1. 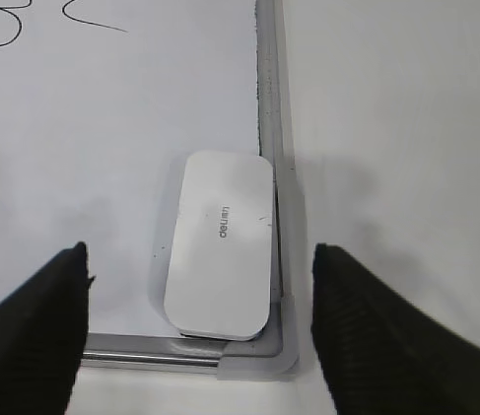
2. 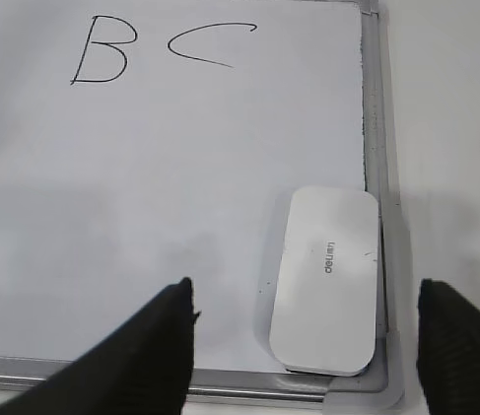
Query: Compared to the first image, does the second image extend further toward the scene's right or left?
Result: left
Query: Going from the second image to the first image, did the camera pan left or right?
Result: right
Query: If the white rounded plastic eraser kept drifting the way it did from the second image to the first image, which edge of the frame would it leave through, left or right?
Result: left
